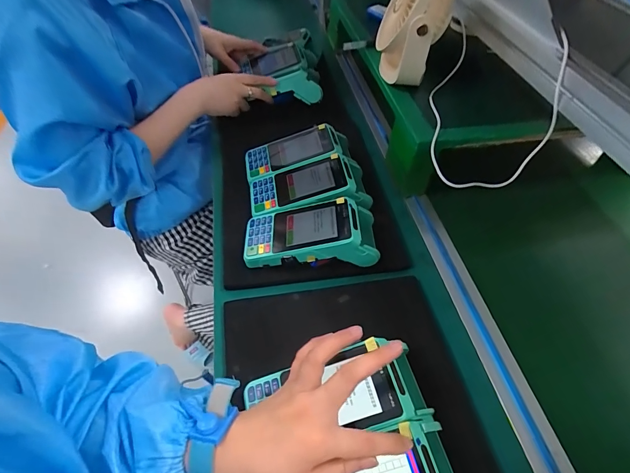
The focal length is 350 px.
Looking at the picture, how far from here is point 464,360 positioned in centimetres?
40.3

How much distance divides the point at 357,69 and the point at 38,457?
82.7 cm

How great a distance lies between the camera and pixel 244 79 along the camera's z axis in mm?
588

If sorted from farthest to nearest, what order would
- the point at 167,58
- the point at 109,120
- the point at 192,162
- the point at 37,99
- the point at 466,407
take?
the point at 192,162
the point at 167,58
the point at 109,120
the point at 37,99
the point at 466,407

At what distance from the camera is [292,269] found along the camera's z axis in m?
0.45

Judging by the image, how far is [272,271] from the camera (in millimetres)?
446

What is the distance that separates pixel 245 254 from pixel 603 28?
2.237 ft

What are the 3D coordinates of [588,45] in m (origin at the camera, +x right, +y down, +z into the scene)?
(0.468, -0.326, 0.599)

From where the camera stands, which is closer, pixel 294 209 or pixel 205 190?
pixel 294 209

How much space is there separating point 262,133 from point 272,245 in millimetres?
321

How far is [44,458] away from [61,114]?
0.39 meters

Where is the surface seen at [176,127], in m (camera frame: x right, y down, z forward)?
(-0.251, -0.196, 0.634)

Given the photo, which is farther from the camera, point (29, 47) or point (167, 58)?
point (167, 58)

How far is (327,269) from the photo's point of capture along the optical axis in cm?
45.7

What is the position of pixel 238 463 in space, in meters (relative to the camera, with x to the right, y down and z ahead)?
(-0.056, 0.165, 0.255)

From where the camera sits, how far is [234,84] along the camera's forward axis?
0.57 m

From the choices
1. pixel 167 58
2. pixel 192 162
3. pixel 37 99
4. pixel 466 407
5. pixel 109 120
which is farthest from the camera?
pixel 192 162

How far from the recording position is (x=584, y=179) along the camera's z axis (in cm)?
60.3

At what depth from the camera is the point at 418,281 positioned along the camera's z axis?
17.76 inches

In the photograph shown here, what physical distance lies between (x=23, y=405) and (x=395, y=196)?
495mm

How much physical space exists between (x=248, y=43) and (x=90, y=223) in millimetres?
1974

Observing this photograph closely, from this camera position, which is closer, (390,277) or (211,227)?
(390,277)

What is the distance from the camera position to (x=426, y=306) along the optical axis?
0.43 meters
